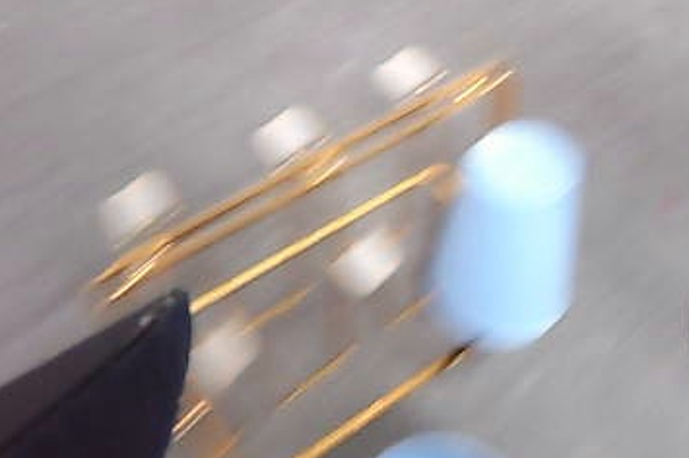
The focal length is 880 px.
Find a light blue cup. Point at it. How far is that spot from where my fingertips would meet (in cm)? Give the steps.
Where the fingertips would meet: at (444, 315), depth ≈ 13.3 cm
Light blue cup: at (505, 253), depth ≈ 46.7 cm
Ahead = object depth − fingertip depth = 46.7 − 13.3 = 33.4 cm
Right of the fingertips ≈ 3.2 cm
Down from the fingertips ≈ 3.5 cm
Straight-line distance = √(ahead² + right² + down²) = √(33.4² + 3.2² + 3.5²) = 33.7 cm
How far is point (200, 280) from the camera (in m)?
0.584
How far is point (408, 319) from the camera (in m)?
0.568
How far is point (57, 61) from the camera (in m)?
0.700
